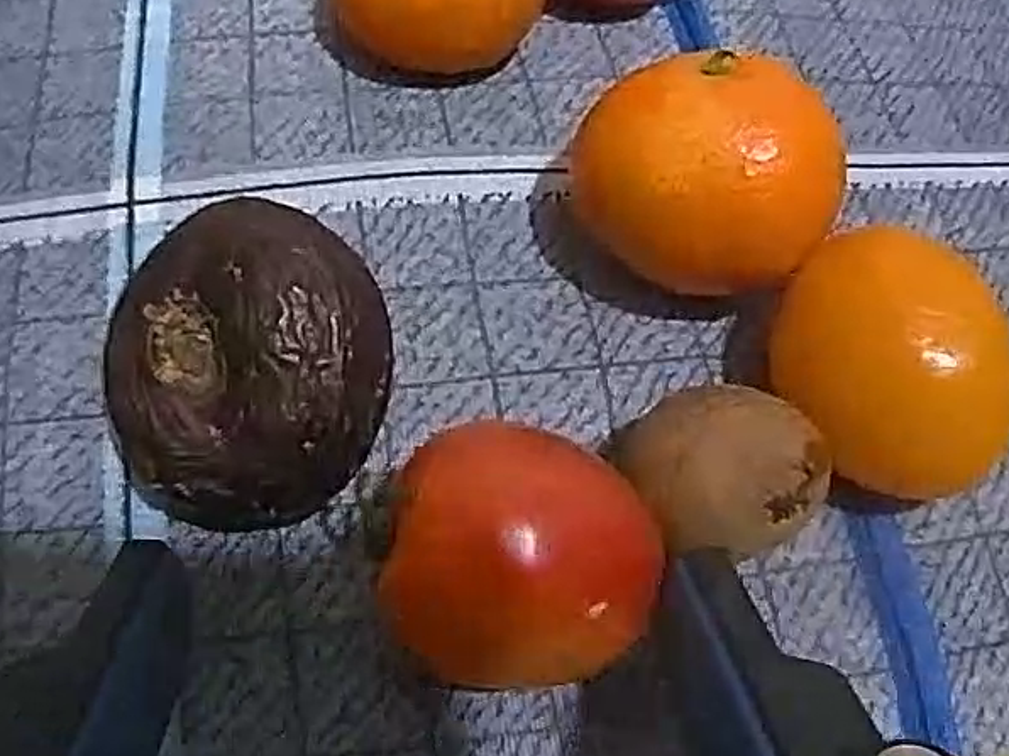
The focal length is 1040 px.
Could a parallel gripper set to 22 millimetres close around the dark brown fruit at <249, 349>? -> no
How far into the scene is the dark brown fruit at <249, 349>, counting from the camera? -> 12.3 centimetres
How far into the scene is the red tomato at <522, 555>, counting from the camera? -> 10.9 centimetres
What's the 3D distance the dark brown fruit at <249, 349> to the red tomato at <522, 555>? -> 4.0 centimetres
